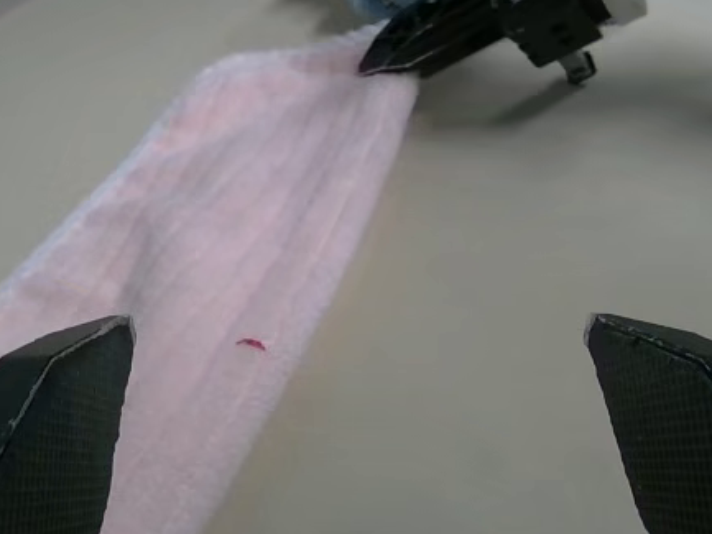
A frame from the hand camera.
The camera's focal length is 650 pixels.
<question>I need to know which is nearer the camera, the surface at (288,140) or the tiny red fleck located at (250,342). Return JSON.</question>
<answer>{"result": "tiny red fleck located at (250,342)"}</answer>
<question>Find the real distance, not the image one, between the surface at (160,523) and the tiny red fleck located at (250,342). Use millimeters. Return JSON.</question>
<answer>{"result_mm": 58}</answer>
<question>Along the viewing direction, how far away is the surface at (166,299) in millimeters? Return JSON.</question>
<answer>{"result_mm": 207}</answer>
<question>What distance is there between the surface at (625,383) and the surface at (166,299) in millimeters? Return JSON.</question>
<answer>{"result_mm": 151}</answer>
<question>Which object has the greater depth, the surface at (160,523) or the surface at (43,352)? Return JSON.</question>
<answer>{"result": "surface at (160,523)"}</answer>
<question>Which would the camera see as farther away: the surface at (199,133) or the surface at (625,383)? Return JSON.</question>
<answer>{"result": "surface at (199,133)"}</answer>
